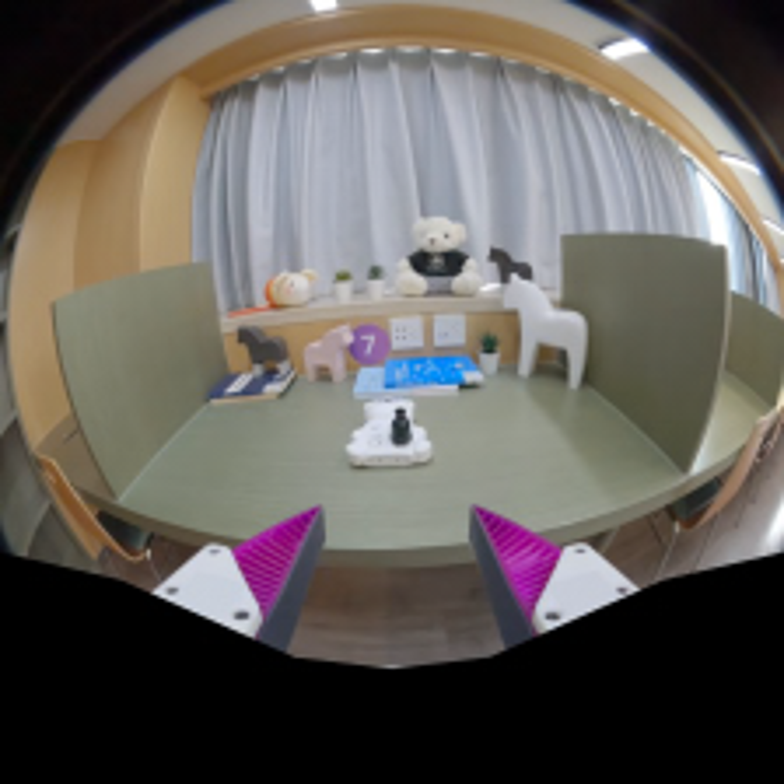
<question>I need the width of the white power strip at (390, 442).</question>
<answer>119 millimetres</answer>
<question>What's the 3D distance the green table at (246, 474) to the purple sign at (369, 348)?</question>
<answer>495 millimetres</answer>
<question>In terms of depth, which comes first from the camera: the white power strip at (390, 442) or the purple sign at (369, 348)?</question>
<answer>The white power strip</answer>
<question>Tell me which of the green table at (246, 474) and the teddy bear at (439, 253) sits nearer to the lens.</question>
<answer>The green table</answer>
<question>Give an estimate of the distance between the teddy bear at (439, 253) and the white power strip at (390, 442).</question>
<answer>599 millimetres</answer>
<question>Give me the depth of the white toy horse at (551, 334).</question>
<answer>669 millimetres</answer>
